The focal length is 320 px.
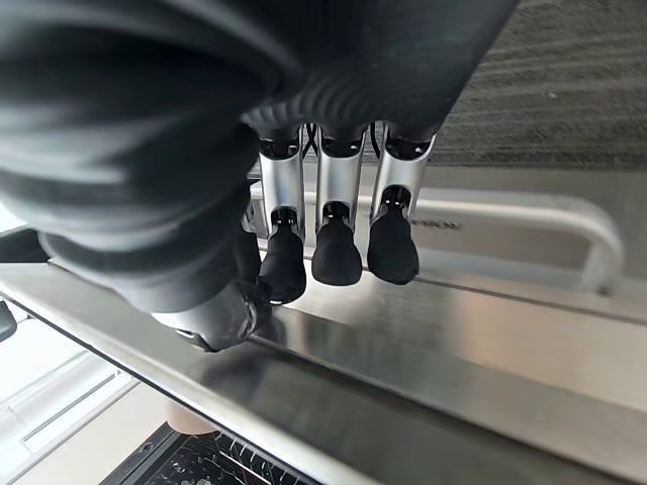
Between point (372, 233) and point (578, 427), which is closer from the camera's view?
point (578, 427)

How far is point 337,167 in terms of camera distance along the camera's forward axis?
0.137 metres

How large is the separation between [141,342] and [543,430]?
0.133 meters

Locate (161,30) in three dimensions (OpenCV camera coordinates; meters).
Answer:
(-0.018, -0.027, 0.038)

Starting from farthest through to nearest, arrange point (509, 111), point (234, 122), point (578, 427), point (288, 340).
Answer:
1. point (509, 111)
2. point (288, 340)
3. point (578, 427)
4. point (234, 122)

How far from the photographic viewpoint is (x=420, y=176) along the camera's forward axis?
13.5cm

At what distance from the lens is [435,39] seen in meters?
0.056

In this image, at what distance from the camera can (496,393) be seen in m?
0.088

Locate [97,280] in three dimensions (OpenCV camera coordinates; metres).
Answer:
(-0.041, 0.004, 0.063)

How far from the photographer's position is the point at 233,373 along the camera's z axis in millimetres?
106

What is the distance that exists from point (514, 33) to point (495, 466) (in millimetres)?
619

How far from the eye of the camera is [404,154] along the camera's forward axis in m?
0.127

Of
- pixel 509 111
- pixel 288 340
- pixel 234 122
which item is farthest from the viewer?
pixel 509 111

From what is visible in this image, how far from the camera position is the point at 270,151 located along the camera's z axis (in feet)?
0.411

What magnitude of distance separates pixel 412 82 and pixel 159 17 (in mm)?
49

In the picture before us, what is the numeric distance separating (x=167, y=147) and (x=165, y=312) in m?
0.044

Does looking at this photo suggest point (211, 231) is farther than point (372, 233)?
No

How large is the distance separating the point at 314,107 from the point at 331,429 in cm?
8.0

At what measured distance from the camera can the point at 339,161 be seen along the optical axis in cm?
13.4

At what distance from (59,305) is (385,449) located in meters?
0.166

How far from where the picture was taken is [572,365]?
9.4 cm

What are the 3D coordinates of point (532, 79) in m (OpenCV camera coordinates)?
(0.343, -0.276, 0.493)

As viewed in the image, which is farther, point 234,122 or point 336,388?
point 336,388
